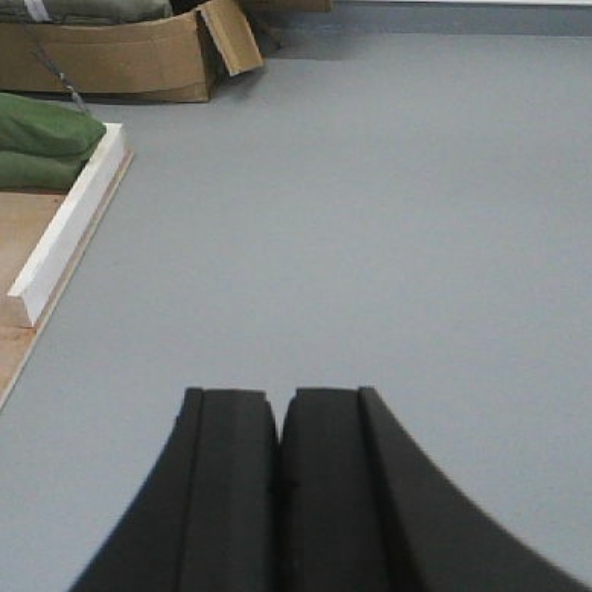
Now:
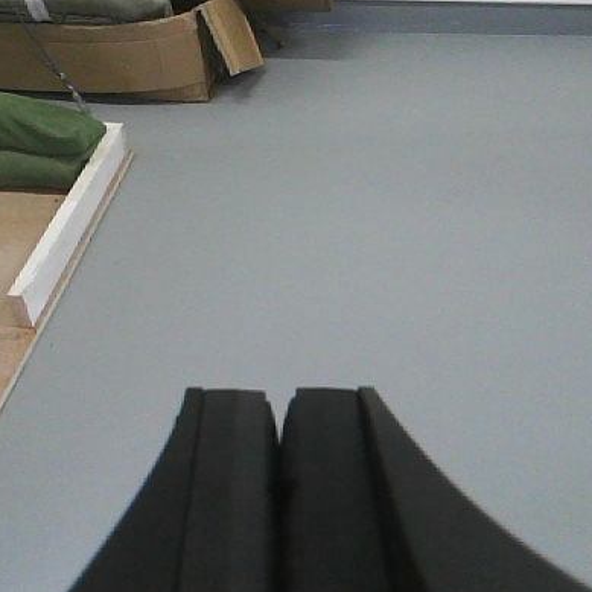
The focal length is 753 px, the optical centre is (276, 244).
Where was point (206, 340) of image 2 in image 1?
[206, 340]
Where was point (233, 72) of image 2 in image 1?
[233, 72]
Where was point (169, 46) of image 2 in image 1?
[169, 46]
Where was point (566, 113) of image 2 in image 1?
[566, 113]
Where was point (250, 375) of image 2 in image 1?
[250, 375]
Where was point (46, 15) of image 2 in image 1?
[46, 16]
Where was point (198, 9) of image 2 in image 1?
[198, 10]
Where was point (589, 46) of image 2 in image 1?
[589, 46]
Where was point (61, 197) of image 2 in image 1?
[61, 197]
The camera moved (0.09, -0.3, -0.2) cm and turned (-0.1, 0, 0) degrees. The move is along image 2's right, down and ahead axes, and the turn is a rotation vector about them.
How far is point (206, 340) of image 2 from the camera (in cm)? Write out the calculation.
In image 1: (206, 340)
Lens distortion: small
Without the rotation = (206, 340) rotated by (0.1, 0, 0) degrees = (206, 339)
Disparity in y = 339 − 340 = -1 px, too small to triangulate
Depth ≈ 144.3 cm
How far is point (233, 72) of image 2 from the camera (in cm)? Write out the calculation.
In image 1: (233, 72)
Lens distortion: small
Without the rotation = (233, 72) rotated by (0.1, 0, 0) degrees = (233, 71)
Disparity in y = 71 − 72 = -1 px, too small to triangulate
Depth ≈ 217.1 cm
